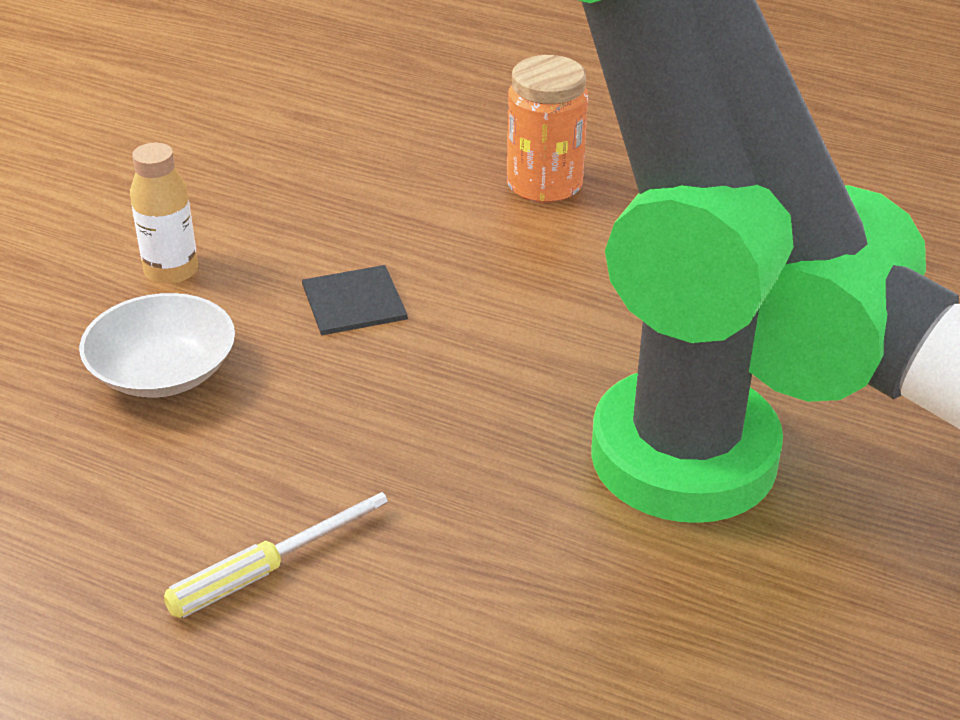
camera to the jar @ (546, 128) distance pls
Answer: 118.2 centimetres
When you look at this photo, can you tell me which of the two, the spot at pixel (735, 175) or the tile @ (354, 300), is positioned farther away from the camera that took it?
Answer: The tile @ (354, 300)
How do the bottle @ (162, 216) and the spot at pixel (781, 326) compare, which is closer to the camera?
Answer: The spot at pixel (781, 326)
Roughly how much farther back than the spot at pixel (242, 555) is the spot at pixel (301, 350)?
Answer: 18.6 centimetres
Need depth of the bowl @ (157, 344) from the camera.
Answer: 107.7 centimetres
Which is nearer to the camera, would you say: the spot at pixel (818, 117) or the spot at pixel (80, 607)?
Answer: The spot at pixel (80, 607)
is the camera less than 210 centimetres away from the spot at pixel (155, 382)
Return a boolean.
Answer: True
